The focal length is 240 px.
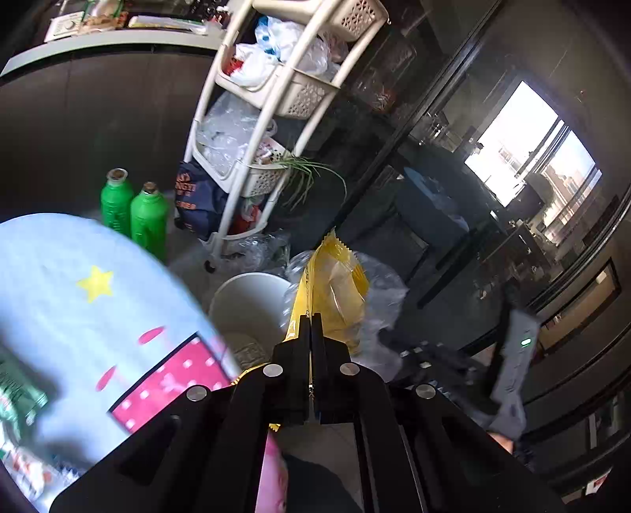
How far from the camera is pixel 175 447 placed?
4.1cm

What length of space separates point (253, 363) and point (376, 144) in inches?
56.45

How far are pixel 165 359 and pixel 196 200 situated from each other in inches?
26.72

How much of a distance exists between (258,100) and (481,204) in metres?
1.272

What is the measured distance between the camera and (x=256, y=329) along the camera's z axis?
1.694ft

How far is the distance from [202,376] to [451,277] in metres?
1.482

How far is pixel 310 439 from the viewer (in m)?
0.674

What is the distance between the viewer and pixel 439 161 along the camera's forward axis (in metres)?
1.174

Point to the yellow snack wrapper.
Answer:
(335, 292)

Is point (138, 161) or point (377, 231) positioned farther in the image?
point (377, 231)

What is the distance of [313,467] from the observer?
0.311m

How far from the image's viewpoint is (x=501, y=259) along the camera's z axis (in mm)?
2895

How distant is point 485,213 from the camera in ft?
3.597

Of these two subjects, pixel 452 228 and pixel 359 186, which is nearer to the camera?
pixel 359 186

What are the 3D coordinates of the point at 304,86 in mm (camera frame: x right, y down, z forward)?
(-12, -431, 469)

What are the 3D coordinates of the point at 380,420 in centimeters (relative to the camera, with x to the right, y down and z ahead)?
(1.9, 4.2, 5.4)

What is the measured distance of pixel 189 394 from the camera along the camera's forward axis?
0.062 metres

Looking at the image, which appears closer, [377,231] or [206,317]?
[206,317]
